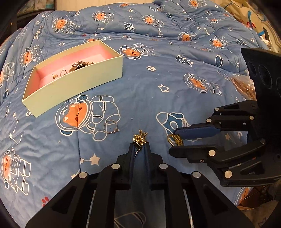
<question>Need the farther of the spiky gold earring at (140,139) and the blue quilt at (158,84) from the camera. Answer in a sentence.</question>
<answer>Ranking the spiky gold earring at (140,139) and the blue quilt at (158,84) by depth, the farther comes out as the blue quilt.</answer>
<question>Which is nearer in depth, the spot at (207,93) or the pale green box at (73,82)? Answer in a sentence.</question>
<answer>Between the spot at (207,93) and the pale green box at (73,82), the one more in the foreground is the pale green box at (73,82).</answer>
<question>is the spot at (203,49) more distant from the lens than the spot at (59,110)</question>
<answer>yes</answer>
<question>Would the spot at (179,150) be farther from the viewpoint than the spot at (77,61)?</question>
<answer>no</answer>
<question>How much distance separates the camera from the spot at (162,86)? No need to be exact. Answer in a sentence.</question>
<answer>The distance between the lens and the spot at (162,86) is 19 cm.</answer>
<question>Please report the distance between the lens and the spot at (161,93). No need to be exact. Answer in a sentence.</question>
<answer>Looking through the camera, the spot at (161,93) is about 18 cm away.</answer>
